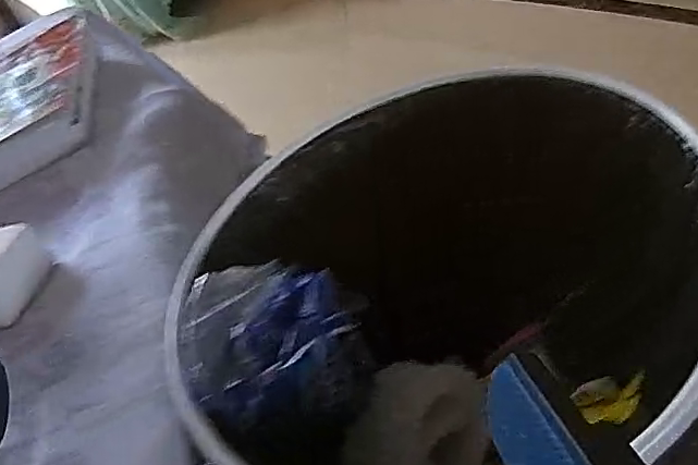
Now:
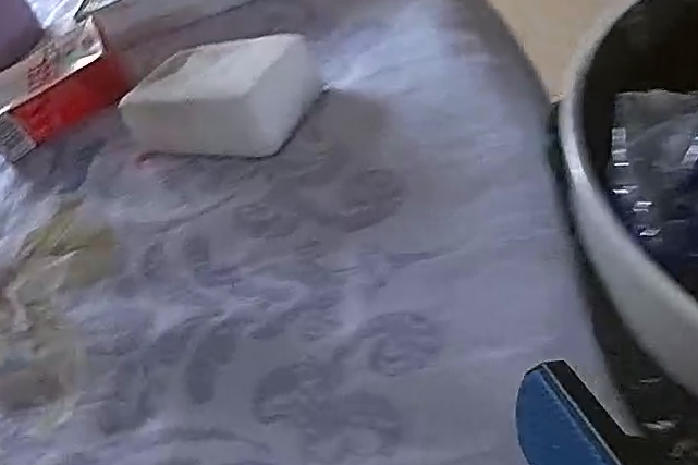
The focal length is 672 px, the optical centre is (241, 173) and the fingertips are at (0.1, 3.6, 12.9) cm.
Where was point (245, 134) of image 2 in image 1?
out of view
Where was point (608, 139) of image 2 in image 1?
[186, 318]
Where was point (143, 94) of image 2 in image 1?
out of view
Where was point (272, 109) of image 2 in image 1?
[3, 291]
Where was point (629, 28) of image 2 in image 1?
[266, 192]
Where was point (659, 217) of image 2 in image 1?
[212, 380]
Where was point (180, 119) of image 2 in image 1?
out of view
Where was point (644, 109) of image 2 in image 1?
[213, 289]
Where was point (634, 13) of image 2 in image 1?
[273, 176]
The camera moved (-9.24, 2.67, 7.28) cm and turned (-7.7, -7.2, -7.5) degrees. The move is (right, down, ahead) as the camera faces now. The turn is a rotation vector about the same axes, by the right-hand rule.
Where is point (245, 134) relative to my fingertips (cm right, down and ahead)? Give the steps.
In image 1: out of view, so can't triangulate
Depth by eye ≈ 25.9 cm
Right of the camera = (x - centre x) × depth / focal length = (245 - 241) × 25.9 / 672 = 0.2 cm
Down from the camera = (y - centre y) × depth / focal length = (134 - 173) × 25.9 / 672 = -1.5 cm
From the fingertips = (right, down, depth) - fingertips = (0.2, -1.5, 25.9) - (0.1, 3.6, 12.9) = (0.1, -5.1, 13.0) cm
Between the fingers? no
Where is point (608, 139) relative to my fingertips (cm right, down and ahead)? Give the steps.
In image 1: (186, 318)
Lens distortion: too large to triangulate
Depth by eye ≈ 17.9 cm
Right of the camera ≈ 10.9 cm
Down from the camera ≈ -1.0 cm
From the fingertips = (right, down, depth) - fingertips = (10.9, -1.0, 17.9) - (0.1, 3.6, 12.9) = (10.8, -4.6, 5.0) cm
Between the fingers? no
